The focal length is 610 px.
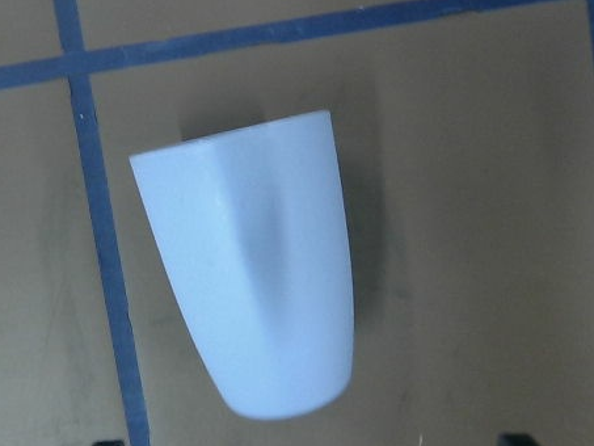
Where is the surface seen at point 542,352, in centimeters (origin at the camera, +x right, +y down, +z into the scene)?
(11.4, 6.0, 28.9)

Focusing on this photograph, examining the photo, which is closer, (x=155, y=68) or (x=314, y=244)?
(x=314, y=244)

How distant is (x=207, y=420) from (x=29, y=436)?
8.2cm

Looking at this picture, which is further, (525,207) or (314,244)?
(525,207)

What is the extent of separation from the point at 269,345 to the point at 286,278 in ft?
0.084

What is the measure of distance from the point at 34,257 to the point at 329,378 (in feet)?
0.470

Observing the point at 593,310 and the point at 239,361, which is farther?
the point at 593,310

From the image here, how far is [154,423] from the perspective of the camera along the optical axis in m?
0.276

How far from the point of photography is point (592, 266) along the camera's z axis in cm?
28.9

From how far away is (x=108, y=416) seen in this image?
274 millimetres

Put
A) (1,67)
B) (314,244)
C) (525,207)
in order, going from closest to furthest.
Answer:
(314,244) → (1,67) → (525,207)

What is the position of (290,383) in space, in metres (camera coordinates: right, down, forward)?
(-0.002, 0.059, 0.222)

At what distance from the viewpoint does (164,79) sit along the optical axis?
10.60 inches

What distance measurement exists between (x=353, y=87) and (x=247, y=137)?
8.8cm

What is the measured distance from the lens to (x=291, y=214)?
21.2 centimetres

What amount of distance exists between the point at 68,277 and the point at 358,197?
13.6cm

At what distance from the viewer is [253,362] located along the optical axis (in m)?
0.220

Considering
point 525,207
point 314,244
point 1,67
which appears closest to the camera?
point 314,244

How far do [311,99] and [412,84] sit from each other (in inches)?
1.80

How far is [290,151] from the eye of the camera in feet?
0.694

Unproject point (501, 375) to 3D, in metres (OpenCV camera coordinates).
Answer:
(0.095, 0.071, 0.288)

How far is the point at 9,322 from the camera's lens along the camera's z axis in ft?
0.882

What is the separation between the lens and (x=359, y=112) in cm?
27.7
